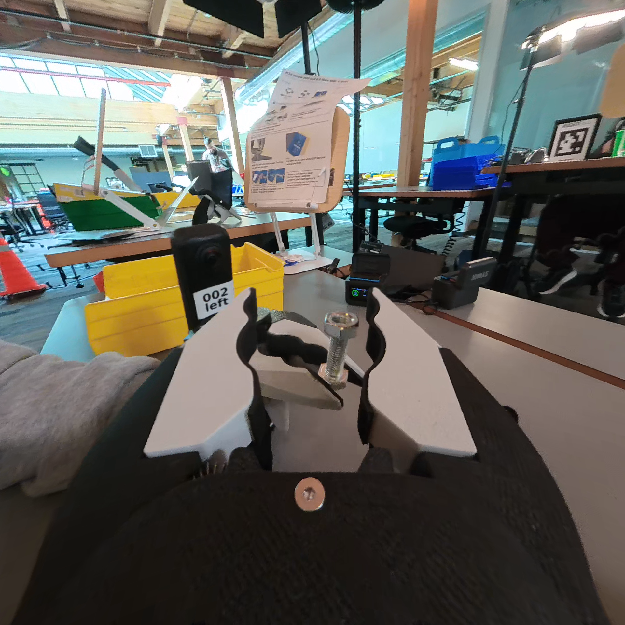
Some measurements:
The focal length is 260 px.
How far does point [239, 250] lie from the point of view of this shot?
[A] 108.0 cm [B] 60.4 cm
B
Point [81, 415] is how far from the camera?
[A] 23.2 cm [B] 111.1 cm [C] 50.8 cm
A
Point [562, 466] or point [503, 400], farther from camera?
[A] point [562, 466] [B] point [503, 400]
B
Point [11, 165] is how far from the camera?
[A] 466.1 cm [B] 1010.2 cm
A
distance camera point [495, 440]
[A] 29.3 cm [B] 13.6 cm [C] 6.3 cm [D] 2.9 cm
C
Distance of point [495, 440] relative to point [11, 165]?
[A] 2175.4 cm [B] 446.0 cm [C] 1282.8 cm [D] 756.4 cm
D
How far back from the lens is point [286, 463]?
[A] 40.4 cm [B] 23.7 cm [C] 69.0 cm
B
